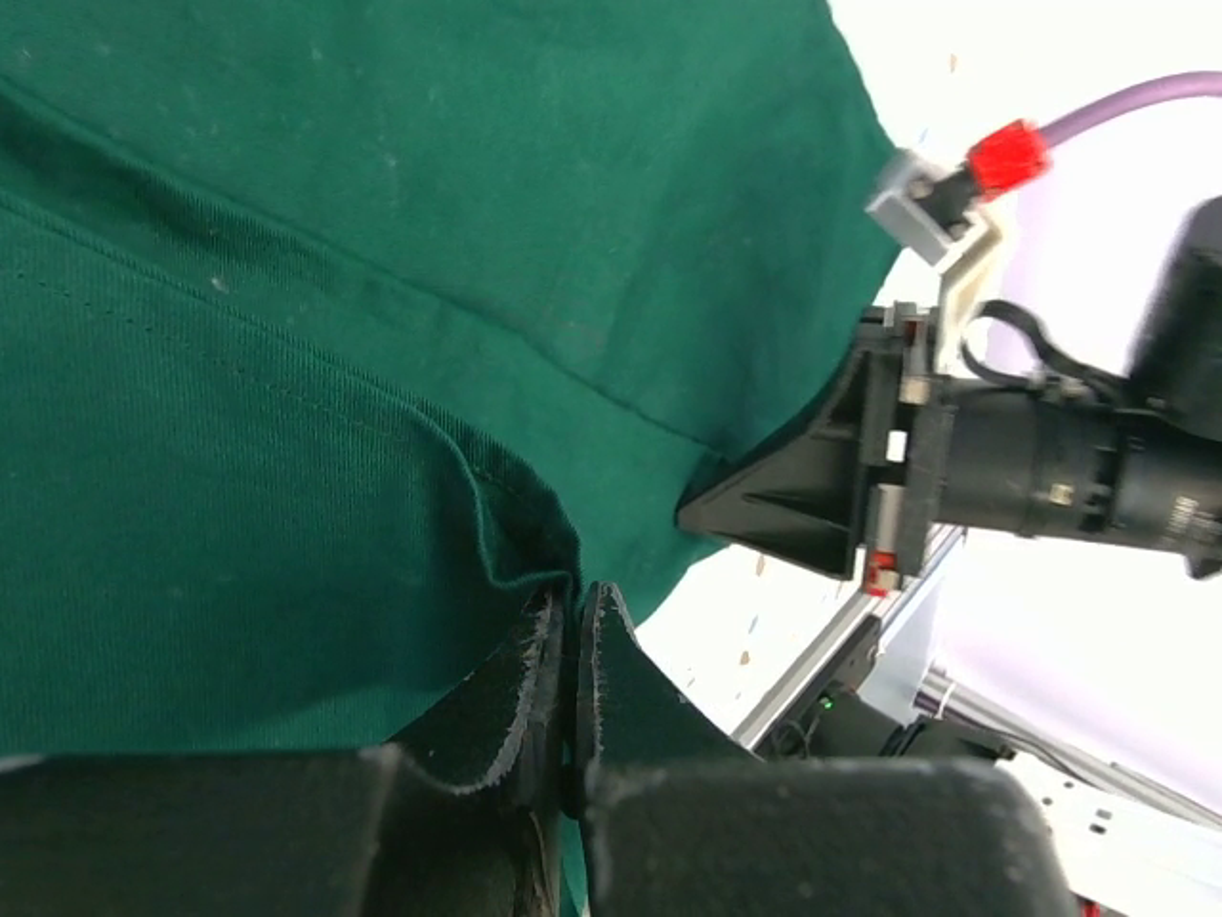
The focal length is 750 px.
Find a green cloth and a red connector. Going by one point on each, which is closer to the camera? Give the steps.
Green cloth: pixel (382, 287), depth ≈ 18.6 cm
Red connector: pixel (1005, 153), depth ≈ 21.5 cm
Compare the depths: 18.6 < 21.5
Closer to the camera: green cloth
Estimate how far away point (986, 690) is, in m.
0.846
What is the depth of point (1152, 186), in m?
0.488
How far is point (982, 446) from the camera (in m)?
0.257
